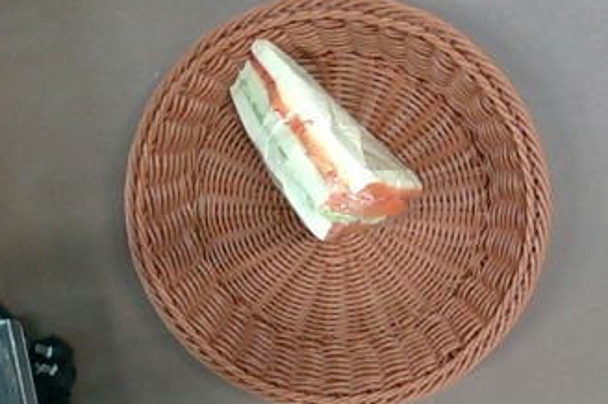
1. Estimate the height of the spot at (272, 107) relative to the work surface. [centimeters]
Its height is 8 cm.
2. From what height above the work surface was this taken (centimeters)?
It's 54 cm up.
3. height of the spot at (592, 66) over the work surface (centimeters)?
Its height is 0 cm.
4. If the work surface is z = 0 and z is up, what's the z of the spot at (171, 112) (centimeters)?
Its height is 5 cm.
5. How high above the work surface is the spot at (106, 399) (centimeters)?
It's 0 cm up.
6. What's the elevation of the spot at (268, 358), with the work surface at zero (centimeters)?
It's 3 cm up.
